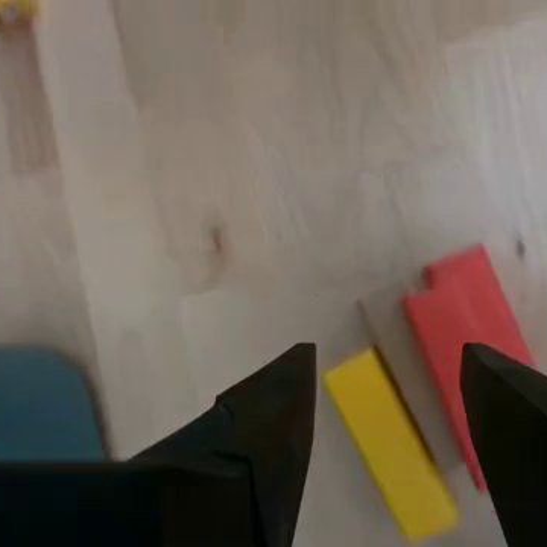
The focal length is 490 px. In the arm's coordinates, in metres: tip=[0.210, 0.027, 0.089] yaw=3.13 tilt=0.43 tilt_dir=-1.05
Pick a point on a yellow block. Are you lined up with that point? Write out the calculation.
Yellow block: pixel (360, 386)
Where the gripper would land: (420, 331)
Gap right in the picture ≈ -0.024 m
Gap up in the picture ≈ -0.023 m
Picture right, in the arm's axes = (cos(yaw), sin(yaw)) = (cos(3.13), sin(3.13)) = (-1.000, 0.012)
Picture up, in the arm's axes = (-sin(yaw), cos(yaw)) = (-0.012, -1.000)
Move = gap right × picture right + gap up × picture up = -0.024 × (-1.000, 0.012) + (-0.023) × (-0.012, -1.000) = (0.024, 0.023) m
Goal = tip + move = (0.210, 0.027) + (0.024, 0.023) = (0.234, 0.050) m
Distance to move = √(0.024² + 0.023²) = 0.033 m
Lined up (within 0.02 m)? 0.033 ≥ 0.02, so no
